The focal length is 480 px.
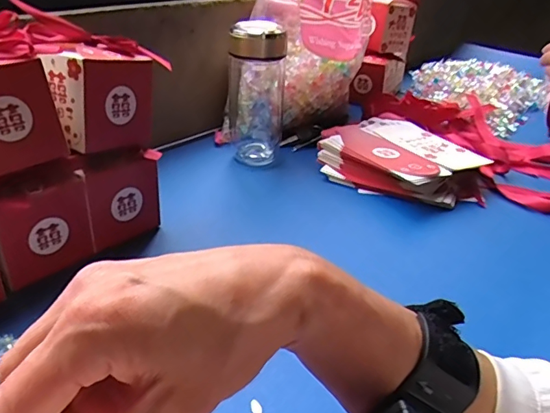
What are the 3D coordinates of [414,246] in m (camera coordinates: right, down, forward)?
(0.203, 0.058, 0.702)

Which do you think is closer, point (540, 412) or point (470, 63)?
point (540, 412)

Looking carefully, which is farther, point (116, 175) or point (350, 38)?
point (350, 38)

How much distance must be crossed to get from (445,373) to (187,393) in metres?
0.12

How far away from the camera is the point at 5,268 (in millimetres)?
414

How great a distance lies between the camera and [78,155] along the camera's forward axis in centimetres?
45.0

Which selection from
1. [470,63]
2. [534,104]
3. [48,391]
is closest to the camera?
[48,391]

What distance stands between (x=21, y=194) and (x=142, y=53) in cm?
18.0

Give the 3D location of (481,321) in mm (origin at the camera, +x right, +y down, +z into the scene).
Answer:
(331, 184, 772)

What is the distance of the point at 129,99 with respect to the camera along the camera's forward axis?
468 mm

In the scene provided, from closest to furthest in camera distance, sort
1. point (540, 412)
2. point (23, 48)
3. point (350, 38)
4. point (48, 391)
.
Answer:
point (48, 391)
point (540, 412)
point (23, 48)
point (350, 38)

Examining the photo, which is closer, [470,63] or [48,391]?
[48,391]

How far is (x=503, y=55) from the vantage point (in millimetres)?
1553

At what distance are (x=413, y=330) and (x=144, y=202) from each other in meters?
0.36

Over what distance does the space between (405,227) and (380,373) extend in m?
0.49

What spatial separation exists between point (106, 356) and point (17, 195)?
305mm

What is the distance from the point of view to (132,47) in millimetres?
473

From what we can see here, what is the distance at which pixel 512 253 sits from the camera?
677 millimetres

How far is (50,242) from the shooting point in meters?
0.44

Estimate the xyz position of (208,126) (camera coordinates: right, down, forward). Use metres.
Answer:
(-0.104, -0.125, 0.753)

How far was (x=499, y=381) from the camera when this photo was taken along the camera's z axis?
24.1 cm

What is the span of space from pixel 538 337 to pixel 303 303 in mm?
734

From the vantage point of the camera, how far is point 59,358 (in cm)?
15.3
